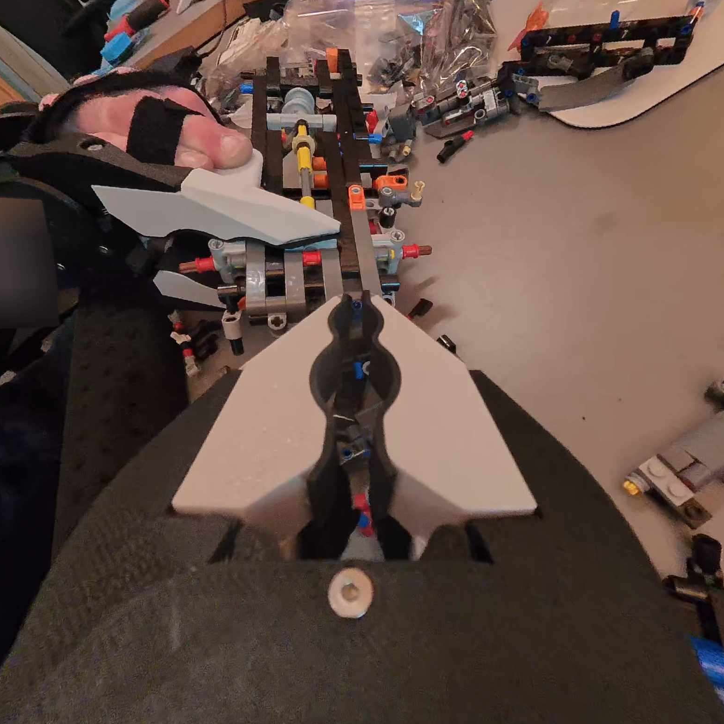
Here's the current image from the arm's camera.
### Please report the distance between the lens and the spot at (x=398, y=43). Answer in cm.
Roughly 29.1 cm from the viewpoint.

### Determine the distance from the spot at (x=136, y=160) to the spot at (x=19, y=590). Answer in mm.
Roughly 358 mm in a straight line.

